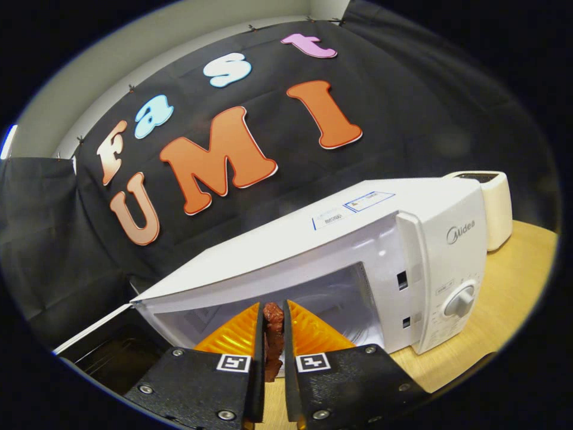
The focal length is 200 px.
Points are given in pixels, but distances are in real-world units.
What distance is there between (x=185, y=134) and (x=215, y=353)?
0.691 m

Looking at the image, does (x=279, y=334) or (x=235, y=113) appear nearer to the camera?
(x=279, y=334)

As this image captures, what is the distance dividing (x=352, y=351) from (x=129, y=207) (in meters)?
0.883

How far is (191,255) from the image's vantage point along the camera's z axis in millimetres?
621

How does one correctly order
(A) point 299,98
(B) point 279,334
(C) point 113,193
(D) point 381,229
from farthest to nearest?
(C) point 113,193
(A) point 299,98
(D) point 381,229
(B) point 279,334

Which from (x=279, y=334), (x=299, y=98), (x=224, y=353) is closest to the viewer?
(x=224, y=353)

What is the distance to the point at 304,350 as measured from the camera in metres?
0.070

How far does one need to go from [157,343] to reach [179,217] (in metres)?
0.506

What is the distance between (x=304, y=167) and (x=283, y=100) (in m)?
0.271

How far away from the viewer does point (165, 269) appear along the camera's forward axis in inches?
25.34

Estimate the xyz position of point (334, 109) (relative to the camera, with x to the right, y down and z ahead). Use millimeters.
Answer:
(161, -383, 509)

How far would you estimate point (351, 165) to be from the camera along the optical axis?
54.1 cm

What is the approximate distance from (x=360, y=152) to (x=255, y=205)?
0.380 meters

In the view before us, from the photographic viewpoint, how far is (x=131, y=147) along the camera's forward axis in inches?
21.63

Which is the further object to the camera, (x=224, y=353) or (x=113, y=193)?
(x=113, y=193)

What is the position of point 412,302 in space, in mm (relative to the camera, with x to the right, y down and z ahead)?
(122, 92, 133)

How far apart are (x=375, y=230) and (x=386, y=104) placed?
650 millimetres

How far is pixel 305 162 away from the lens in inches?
21.44

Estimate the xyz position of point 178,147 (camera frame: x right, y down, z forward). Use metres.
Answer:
(-0.367, -0.269, 0.542)

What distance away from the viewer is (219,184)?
56.3 cm

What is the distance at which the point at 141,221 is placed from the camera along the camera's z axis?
60.6cm

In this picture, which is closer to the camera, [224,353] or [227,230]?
[224,353]

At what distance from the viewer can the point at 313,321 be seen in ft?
0.320
